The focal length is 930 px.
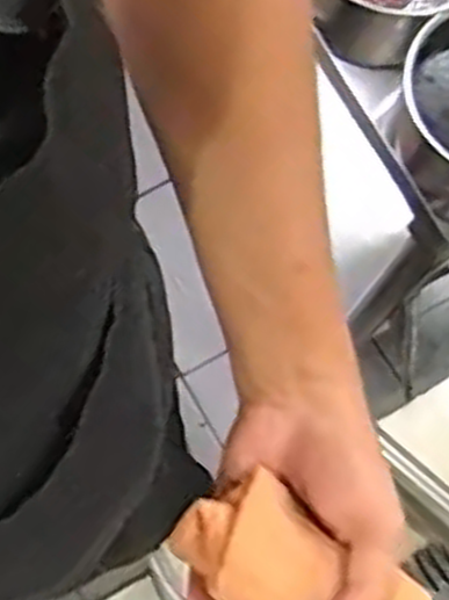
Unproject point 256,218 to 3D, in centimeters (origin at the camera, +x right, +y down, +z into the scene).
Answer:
(1.5, -3.9, 44.7)

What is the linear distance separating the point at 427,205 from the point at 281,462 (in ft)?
1.164

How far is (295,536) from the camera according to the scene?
1.524 feet

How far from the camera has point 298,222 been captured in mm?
444

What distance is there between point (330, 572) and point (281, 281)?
142mm

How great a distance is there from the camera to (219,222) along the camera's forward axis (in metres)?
0.456

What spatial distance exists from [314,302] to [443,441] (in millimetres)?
294

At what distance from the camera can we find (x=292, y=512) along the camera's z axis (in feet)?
1.554

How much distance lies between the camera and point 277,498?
1.555 ft

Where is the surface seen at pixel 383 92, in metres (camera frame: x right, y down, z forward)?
(0.138, -0.181, 0.820)

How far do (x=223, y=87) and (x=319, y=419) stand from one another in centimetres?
16.7

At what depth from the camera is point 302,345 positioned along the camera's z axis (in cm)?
46.0

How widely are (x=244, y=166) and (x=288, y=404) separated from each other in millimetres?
120

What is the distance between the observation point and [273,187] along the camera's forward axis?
0.440 metres

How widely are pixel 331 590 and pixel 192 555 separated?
6.8cm

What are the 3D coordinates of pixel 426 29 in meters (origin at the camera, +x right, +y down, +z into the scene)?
(0.153, -0.206, 0.717)

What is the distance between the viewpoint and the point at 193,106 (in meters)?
0.432

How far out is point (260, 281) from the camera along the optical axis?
457 millimetres
